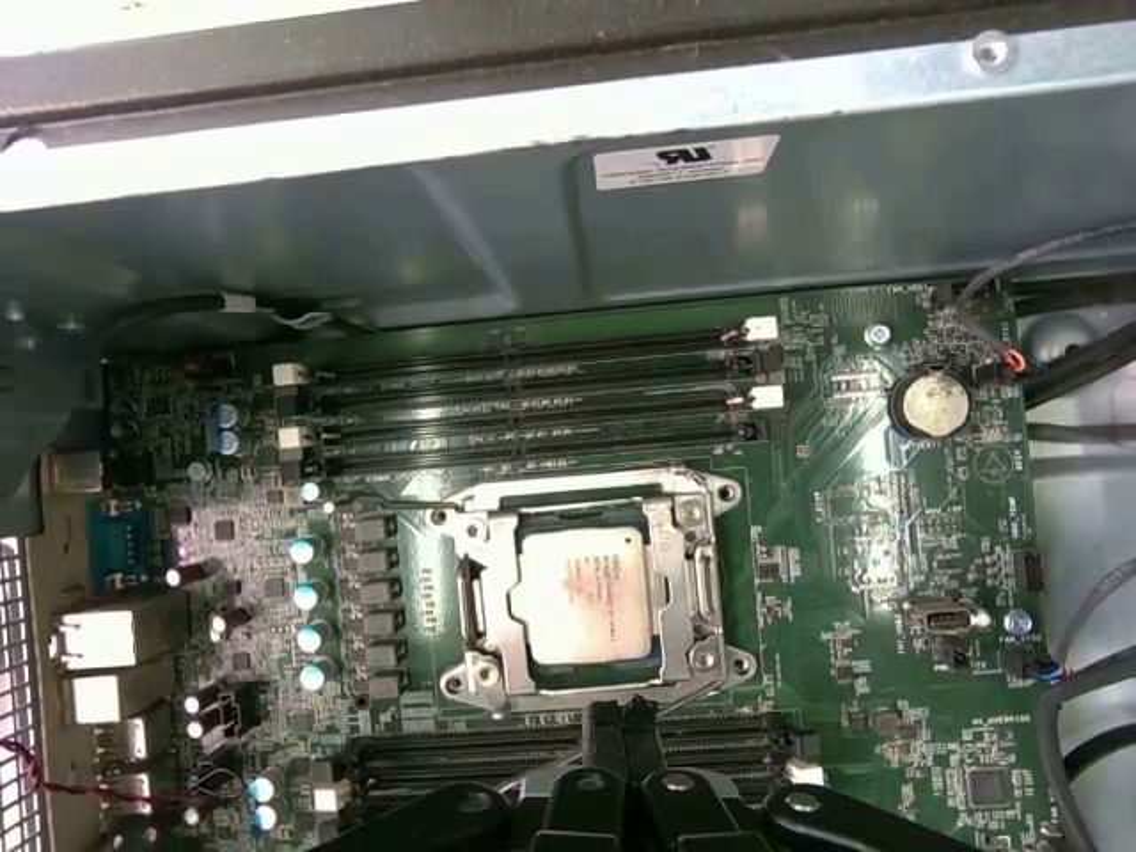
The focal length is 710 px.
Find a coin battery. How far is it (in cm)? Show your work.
Location: (927, 402)
Edge pixels: (888, 402), (971, 402)
Size in the image = 971 - 888 = 83 px
Real size: about 2.4 cm
Depth = focal length * real size / size in the image = 710 * 2.4 / 83 = 20.5 cm
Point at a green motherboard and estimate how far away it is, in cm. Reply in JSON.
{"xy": [852, 535], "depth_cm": 22.4}
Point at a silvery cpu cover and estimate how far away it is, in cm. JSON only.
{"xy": [691, 565], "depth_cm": 22.1}
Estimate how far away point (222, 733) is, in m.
0.226
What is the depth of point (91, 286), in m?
0.164
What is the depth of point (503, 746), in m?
0.229
